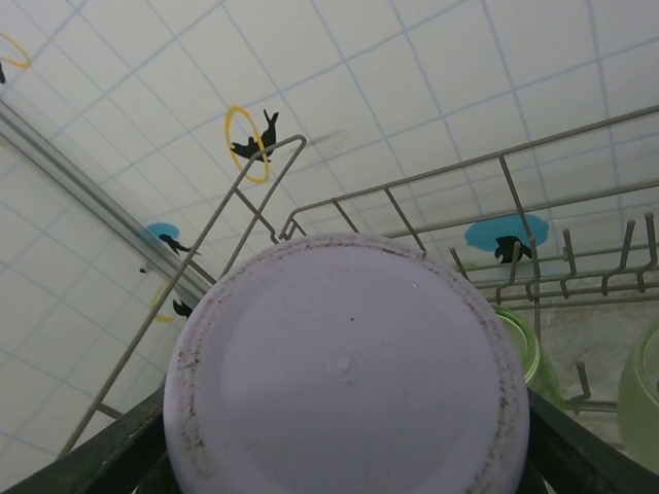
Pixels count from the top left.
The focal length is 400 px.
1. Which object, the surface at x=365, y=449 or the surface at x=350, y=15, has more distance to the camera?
The surface at x=350, y=15
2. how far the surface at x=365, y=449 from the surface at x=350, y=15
Around 354 mm
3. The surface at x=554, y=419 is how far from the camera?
Around 68 mm
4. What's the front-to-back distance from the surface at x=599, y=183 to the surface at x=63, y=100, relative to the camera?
Around 147 mm
